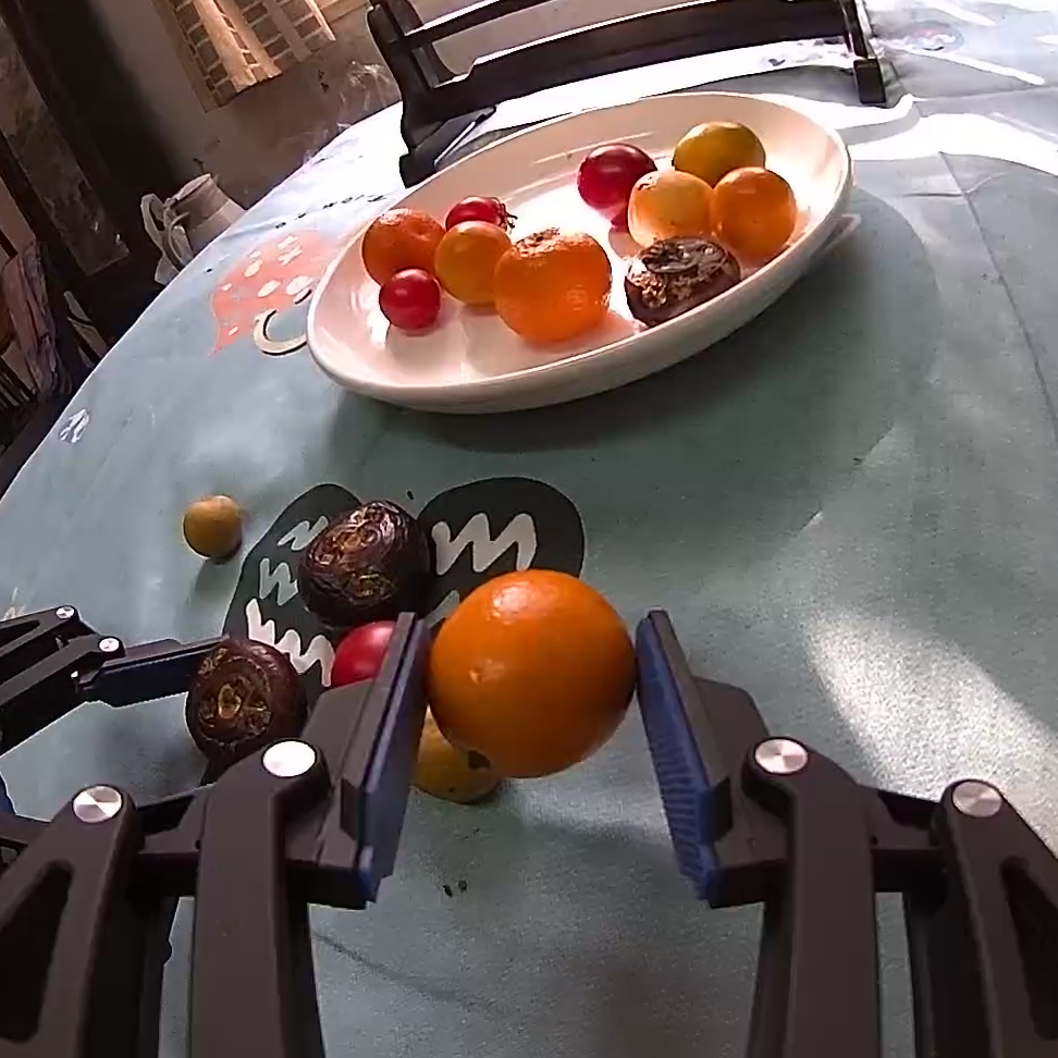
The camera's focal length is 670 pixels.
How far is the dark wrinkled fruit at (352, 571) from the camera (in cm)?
21.3
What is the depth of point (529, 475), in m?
0.221
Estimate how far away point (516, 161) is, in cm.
37.7
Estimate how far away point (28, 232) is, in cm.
150.8
